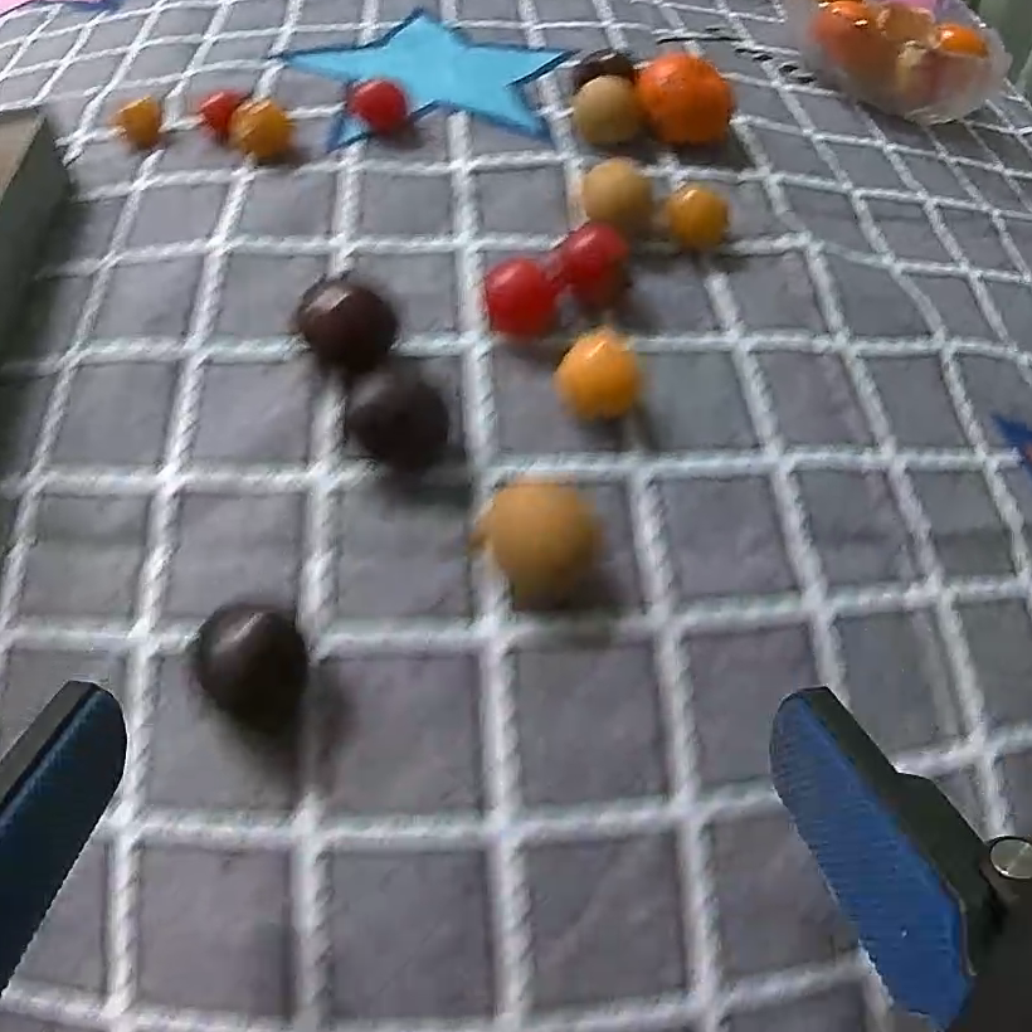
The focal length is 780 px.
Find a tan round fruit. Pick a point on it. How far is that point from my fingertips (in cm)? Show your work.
Where the fingertips would meet: pixel (442, 668), depth ≈ 13.1 cm
Tan round fruit: pixel (536, 529), depth ≈ 15.9 cm
Forward = object depth - fingertip depth = 15.9 - 13.1 = 2.8 cm
Right of the fingertips ≈ 1.9 cm
Down from the fingertips ≈ -2.2 cm
Total distance = √(forward² + right² + down²) = √(2.8² + 1.9² + (-2.2)²) = 4.0 cm
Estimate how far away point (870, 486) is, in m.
0.190
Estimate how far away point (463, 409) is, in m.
0.202
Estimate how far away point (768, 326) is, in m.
0.221
